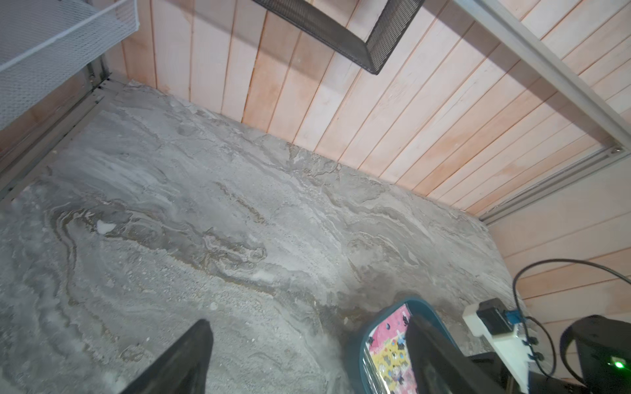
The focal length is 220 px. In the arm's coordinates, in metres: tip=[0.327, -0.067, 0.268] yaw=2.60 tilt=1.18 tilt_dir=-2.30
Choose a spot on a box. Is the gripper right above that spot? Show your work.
Box: pixel (357, 355)
Going straight down, the gripper lands at: (227, 366)
Offset right in the image: about 0.160 m
Offset up in the image: about 0.012 m
Image right, in the arm's axes = (cos(yaw), sin(yaw)) = (cos(2.60), sin(2.60)) = (-0.857, 0.516)
Image up, in the arm's axes = (-sin(yaw), cos(yaw)) = (-0.516, -0.857)
Move = offset right * image right + offset up * image up = 0.160 * (-0.857, 0.516) + 0.012 * (-0.516, -0.857) = (-0.143, 0.072) m
Target = tip + move = (0.327, -0.067) + (-0.143, 0.072) = (0.184, 0.005) m
Distance to move = sqrt((-0.143)^2 + 0.072^2) = 0.160 m
Lined up (within 0.02 m)? 0.160 >= 0.02, so no
